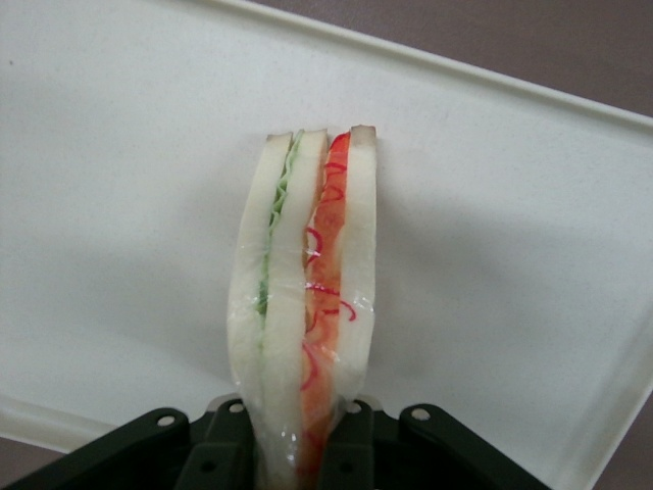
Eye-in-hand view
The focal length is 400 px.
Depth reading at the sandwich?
5.1 inches
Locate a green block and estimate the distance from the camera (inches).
I'd need a view that shows the green block, and this one doesn't.
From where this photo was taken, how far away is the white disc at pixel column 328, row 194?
I can't find the white disc in this picture.
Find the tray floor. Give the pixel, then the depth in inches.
column 122, row 225, 8.2 inches
